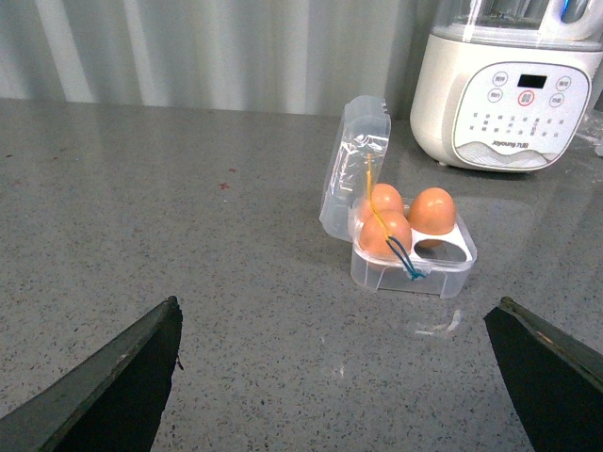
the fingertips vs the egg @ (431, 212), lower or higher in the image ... lower
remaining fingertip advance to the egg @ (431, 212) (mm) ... 217
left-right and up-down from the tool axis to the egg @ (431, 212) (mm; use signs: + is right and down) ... [107, 81]
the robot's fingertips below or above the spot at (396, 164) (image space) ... below
